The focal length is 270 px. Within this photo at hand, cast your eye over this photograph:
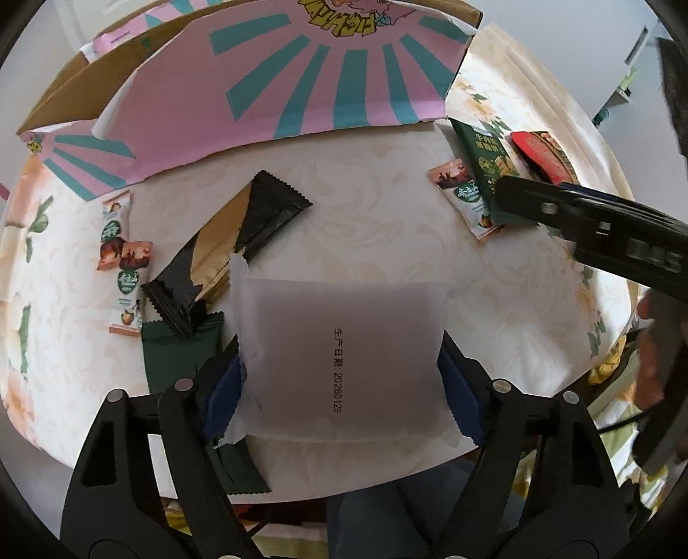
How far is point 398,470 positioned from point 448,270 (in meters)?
0.108

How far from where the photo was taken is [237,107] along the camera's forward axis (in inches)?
5.07

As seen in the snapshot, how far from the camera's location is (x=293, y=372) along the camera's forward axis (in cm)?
8.6

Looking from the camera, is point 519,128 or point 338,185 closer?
point 338,185

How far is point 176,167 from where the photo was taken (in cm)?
15.2

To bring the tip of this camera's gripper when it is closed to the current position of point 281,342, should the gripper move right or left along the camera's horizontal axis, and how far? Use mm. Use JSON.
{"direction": "left", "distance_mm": 21}

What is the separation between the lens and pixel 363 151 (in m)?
0.163

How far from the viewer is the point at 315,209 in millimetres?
145

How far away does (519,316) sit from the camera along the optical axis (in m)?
0.129

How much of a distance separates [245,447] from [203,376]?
0.051 meters

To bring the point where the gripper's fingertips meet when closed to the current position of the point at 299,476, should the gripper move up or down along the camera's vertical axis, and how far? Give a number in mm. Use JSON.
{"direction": "down", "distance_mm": 67}

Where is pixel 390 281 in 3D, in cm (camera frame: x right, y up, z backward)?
(2.3, -1.0, -13.2)

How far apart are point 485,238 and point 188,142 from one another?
0.196 meters

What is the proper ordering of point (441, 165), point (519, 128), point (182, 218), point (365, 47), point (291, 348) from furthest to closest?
1. point (519, 128)
2. point (441, 165)
3. point (182, 218)
4. point (365, 47)
5. point (291, 348)

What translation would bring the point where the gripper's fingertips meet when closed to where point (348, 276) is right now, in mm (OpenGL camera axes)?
(2, 28, -2)

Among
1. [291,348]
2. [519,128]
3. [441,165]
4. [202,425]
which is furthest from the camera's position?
[519,128]

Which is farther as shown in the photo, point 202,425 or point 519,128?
point 519,128

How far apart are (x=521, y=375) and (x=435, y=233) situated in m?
0.099

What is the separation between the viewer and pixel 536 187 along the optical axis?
0.091m

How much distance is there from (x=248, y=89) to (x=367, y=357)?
0.148 m

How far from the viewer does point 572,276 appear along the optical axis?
14.1cm

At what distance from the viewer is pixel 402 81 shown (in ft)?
0.455

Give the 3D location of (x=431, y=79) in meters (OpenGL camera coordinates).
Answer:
(0.058, 0.122, -0.139)

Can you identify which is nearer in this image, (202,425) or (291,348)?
(202,425)

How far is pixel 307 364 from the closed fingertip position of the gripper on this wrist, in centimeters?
4.6

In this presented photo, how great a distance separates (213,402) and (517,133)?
27.6cm

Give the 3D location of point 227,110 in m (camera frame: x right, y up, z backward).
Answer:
(-0.069, 0.090, -0.128)
